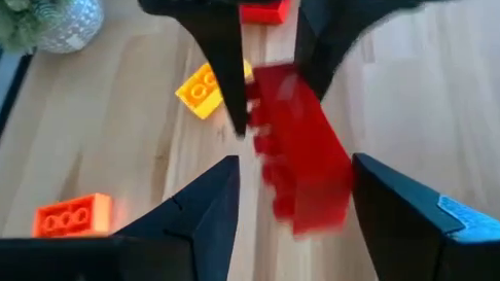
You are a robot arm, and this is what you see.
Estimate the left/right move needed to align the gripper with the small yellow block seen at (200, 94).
I'd say 7.1cm to the left.
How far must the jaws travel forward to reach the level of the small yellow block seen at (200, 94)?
About 19.3cm along the axis.
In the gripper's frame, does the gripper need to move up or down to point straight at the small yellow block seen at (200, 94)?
The gripper should go down.
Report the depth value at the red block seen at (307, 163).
The depth is 10.7cm.
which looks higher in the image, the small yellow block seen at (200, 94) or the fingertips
The small yellow block seen at (200, 94) is higher in the image.
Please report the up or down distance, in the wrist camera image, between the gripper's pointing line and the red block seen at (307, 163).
Shift 0.3cm up to line up.
